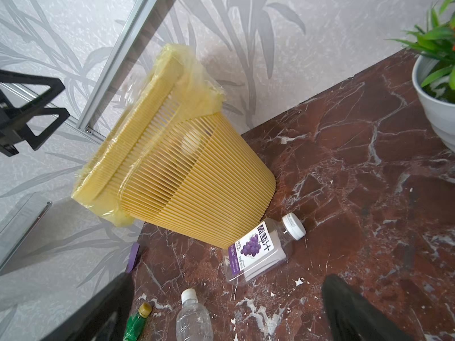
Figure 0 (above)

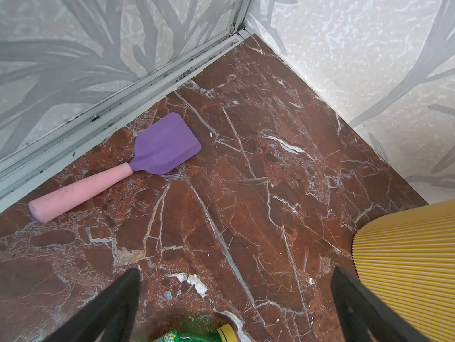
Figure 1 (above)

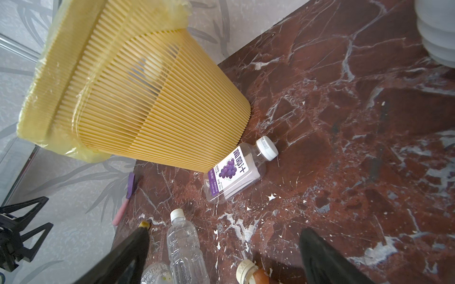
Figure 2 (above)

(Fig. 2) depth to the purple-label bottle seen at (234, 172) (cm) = 29.2
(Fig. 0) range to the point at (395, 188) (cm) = 27.3
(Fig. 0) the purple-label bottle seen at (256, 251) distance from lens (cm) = 32.8
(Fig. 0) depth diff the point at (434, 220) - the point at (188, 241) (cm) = -31.2
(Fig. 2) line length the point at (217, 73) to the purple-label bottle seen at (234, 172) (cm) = 17.0
